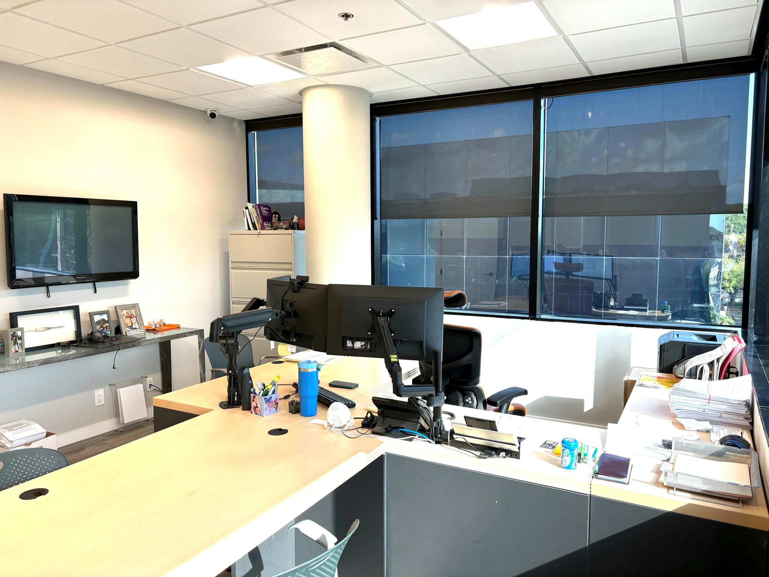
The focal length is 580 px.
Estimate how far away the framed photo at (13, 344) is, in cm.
386.9
